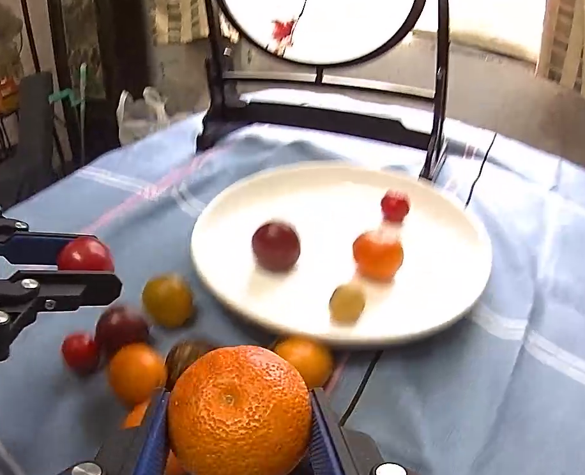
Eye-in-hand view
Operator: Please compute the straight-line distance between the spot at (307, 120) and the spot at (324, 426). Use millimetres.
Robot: Somewhere around 518 millimetres.
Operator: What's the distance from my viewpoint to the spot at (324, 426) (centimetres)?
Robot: 9.4 centimetres or so.
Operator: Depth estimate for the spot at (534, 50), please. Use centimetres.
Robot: About 84.4 centimetres.
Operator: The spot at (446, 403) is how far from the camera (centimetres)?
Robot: Somewhere near 22.0 centimetres.
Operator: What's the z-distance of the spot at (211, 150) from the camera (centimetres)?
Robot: The camera is 58.2 centimetres from the spot at (211, 150).
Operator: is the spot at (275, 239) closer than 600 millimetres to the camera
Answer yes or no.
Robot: yes
